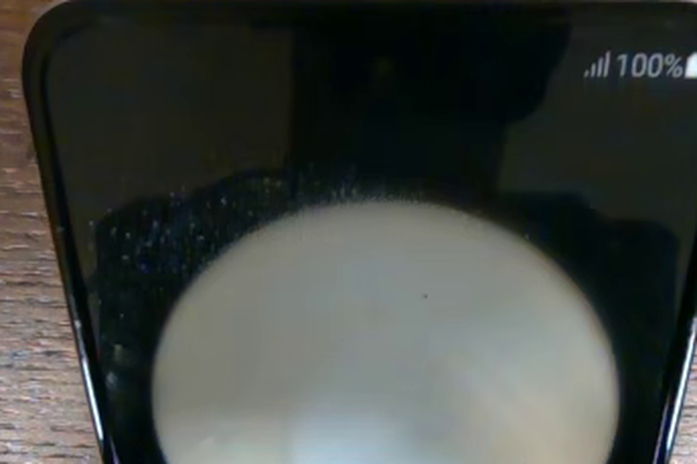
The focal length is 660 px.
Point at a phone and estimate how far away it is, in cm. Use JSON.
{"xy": [392, 150], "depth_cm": 6.9}
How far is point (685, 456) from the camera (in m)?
0.09
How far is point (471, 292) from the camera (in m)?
0.07
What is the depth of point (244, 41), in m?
0.06
